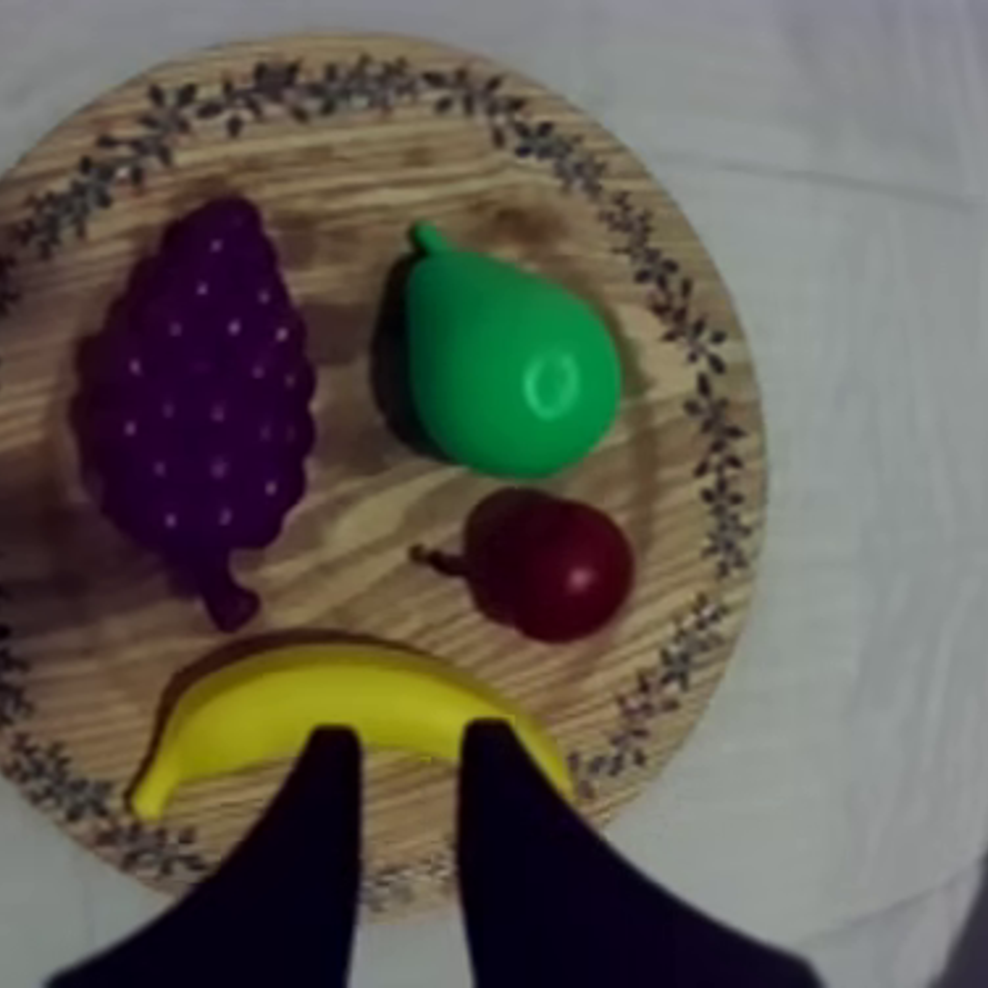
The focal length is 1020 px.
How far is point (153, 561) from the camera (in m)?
0.351
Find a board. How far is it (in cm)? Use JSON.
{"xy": [348, 566], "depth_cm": 36.7}
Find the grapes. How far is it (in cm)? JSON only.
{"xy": [195, 398], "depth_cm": 30.8}
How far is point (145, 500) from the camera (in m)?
0.312
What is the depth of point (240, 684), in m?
0.340
